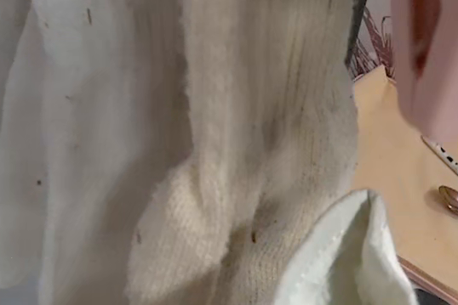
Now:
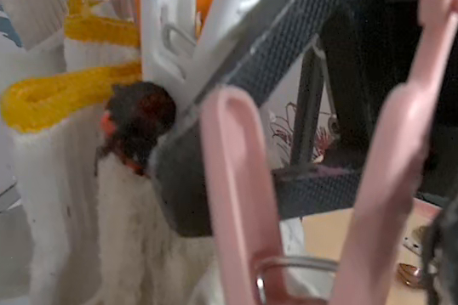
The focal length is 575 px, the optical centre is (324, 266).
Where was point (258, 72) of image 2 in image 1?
moved
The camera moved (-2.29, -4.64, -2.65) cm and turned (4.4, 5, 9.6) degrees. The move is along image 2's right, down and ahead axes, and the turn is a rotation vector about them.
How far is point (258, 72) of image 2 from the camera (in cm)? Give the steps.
Match in image 1: it moved, so can't triangulate
Depth by eye ≈ 11.3 cm
